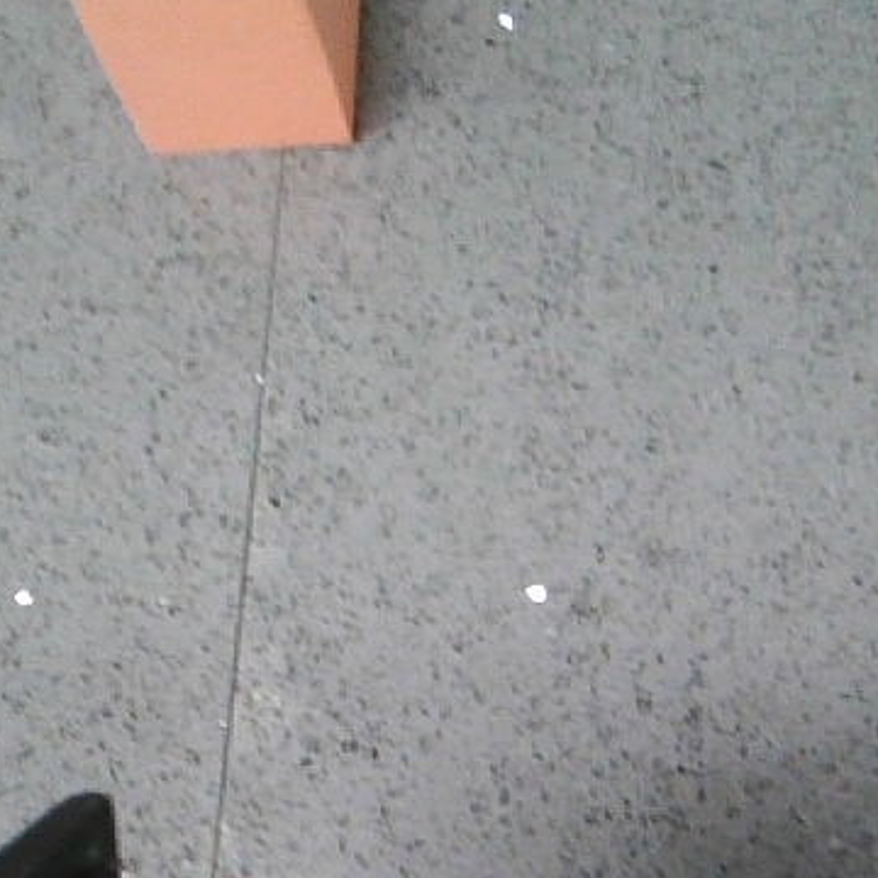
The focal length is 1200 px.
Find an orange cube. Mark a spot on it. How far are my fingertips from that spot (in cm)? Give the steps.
Where the fingertips would meet: pixel (515, 867), depth ≈ 11.7 cm
Orange cube: pixel (218, 64), depth ≈ 32.0 cm
Forward = object depth - fingertip depth = 32.0 - 11.7 = 20.3 cm
Right of the fingertips ≈ -7.4 cm
Down from the fingertips ≈ -15.7 cm
Distance = √(forward² + right² + down²) = √(20.3² + (-7.4)² + (-15.7)²) = 26.7 cm
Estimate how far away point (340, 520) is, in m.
0.303
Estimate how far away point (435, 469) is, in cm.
30.6
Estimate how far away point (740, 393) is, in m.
0.307
